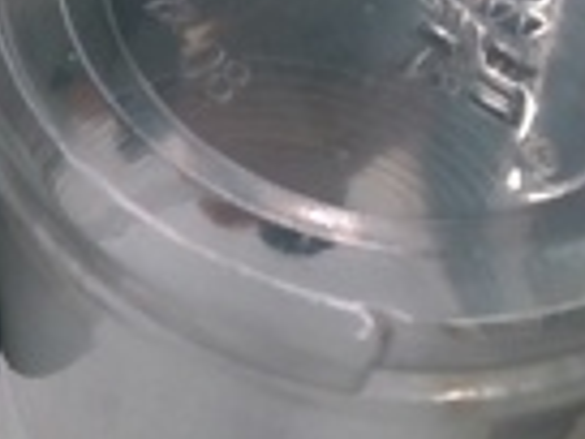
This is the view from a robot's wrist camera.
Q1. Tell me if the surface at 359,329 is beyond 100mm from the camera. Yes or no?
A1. No

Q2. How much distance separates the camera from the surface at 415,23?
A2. Its depth is about 7.3cm.

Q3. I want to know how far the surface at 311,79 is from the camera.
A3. It's about 7.1cm away.

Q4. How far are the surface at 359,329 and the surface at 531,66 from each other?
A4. Approximately 2.5cm.

